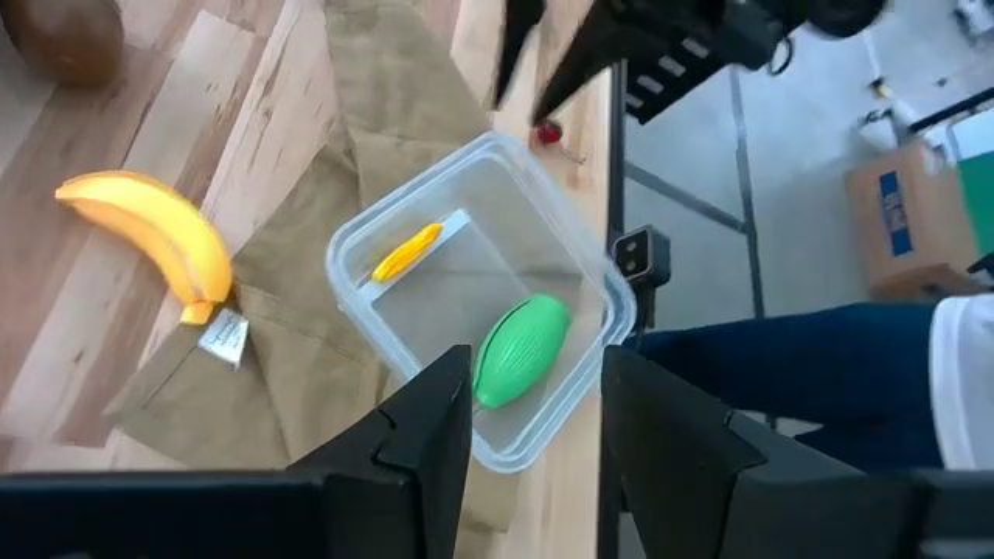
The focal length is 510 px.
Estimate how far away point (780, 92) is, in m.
2.906
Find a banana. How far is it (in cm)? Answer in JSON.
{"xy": [118, 199], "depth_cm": 25.8}
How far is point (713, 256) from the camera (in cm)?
206.7
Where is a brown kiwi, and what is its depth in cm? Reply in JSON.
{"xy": [67, 31], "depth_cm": 25.8}
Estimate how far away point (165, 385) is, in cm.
26.7
